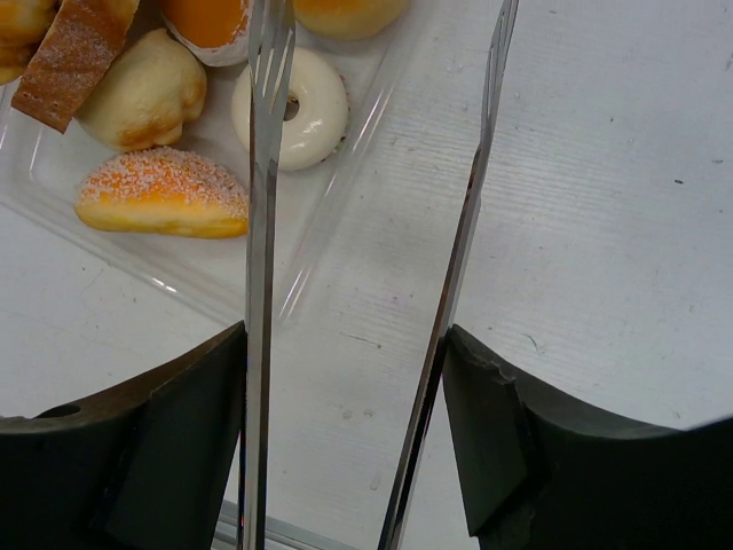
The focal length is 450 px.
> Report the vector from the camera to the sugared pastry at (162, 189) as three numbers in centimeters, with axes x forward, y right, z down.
(24.9, -11.4, -5.1)
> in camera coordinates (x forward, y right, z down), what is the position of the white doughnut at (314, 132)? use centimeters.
(25.3, -3.0, -8.4)
